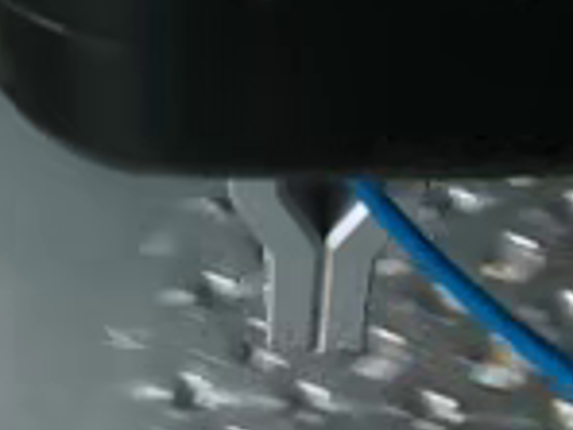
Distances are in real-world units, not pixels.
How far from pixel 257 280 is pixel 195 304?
12 mm

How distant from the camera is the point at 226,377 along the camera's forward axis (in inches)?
7.70

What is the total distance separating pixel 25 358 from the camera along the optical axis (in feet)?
0.666

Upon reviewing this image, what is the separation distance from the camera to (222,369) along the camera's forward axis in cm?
19.6

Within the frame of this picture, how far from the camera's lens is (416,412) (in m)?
0.188

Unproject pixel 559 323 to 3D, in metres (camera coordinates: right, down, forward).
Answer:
(0.044, 0.018, 0.193)

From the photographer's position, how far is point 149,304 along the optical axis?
20.6 cm

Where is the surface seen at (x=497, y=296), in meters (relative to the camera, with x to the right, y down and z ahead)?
(0.035, 0.014, 0.197)

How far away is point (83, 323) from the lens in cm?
20.5

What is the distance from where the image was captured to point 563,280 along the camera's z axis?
0.646 feet

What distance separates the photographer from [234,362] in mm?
197

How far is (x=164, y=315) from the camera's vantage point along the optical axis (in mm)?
204

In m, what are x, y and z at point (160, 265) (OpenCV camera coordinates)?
(-0.023, 0.009, 0.210)
